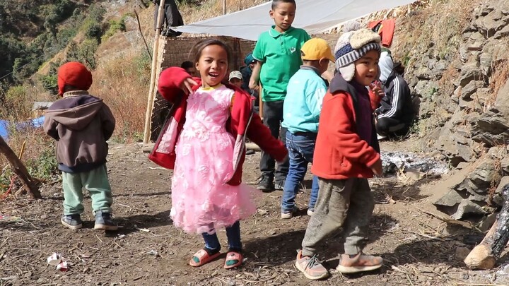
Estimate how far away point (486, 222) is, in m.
3.85
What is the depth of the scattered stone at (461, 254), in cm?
343.8
